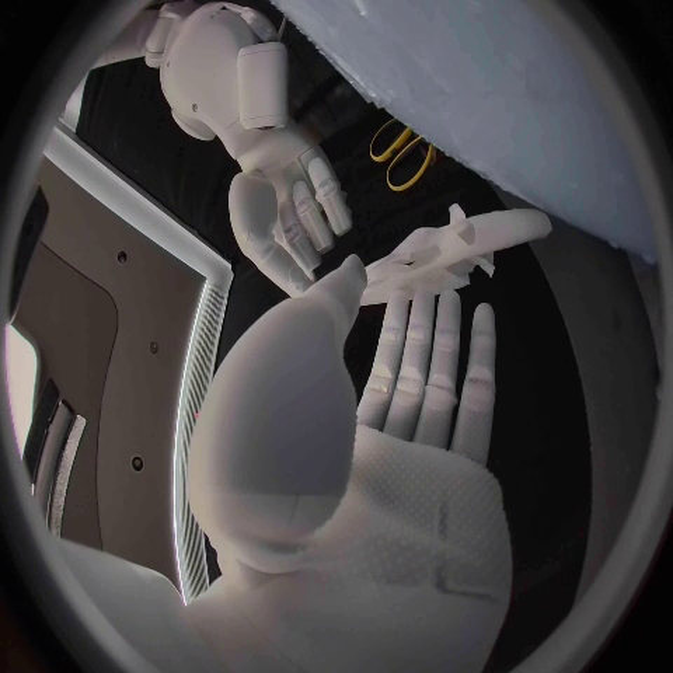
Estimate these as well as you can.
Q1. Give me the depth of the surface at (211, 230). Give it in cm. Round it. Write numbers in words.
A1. one hundred fifteen centimetres

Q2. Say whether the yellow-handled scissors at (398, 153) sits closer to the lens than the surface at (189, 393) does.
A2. yes

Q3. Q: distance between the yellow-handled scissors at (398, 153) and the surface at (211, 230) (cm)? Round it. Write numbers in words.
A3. one hundred forty-five centimetres

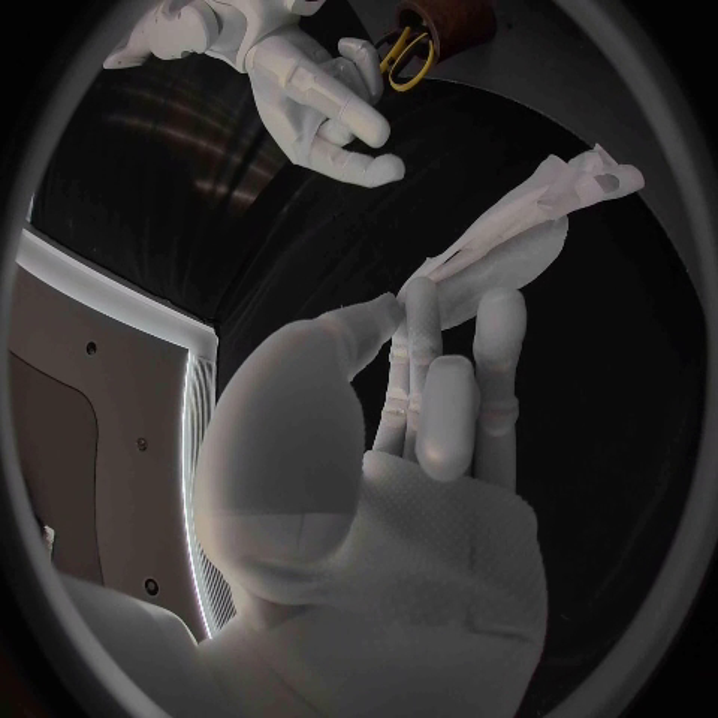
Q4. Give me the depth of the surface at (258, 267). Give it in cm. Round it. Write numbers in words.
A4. one hundred four centimetres

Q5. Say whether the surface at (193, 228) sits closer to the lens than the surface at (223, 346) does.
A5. yes

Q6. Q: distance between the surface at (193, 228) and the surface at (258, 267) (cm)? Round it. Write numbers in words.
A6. forty-two centimetres

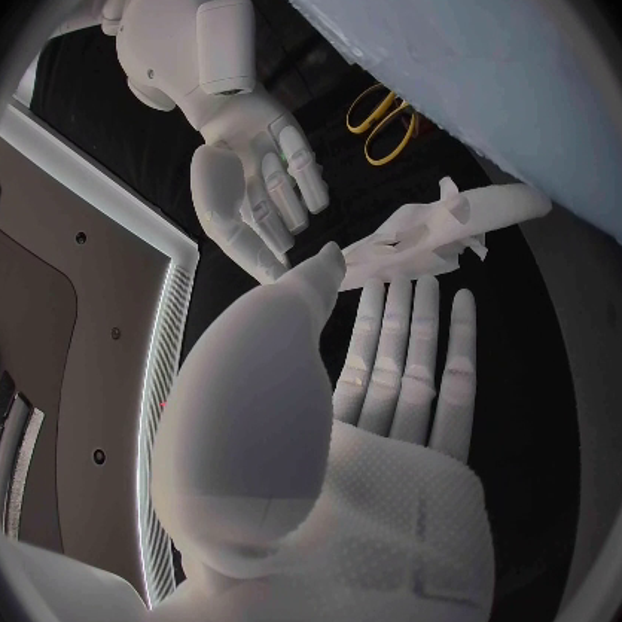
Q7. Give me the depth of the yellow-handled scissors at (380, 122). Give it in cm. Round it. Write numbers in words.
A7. twenty-two centimetres

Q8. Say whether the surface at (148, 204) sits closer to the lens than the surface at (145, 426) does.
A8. no

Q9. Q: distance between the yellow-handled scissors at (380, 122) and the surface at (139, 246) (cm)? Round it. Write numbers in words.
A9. one hundred forty-one centimetres

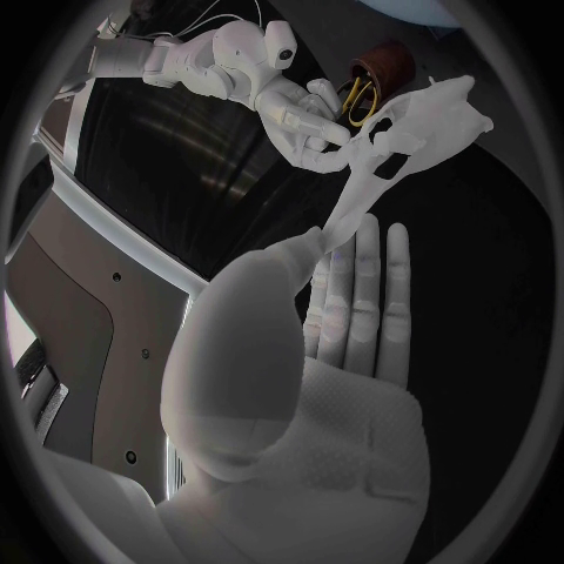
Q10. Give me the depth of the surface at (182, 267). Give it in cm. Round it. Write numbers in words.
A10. one hundred twenty-six centimetres

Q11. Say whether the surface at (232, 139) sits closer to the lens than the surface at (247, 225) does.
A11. yes

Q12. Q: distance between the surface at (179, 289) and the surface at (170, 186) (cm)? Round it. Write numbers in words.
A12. sixty-six centimetres

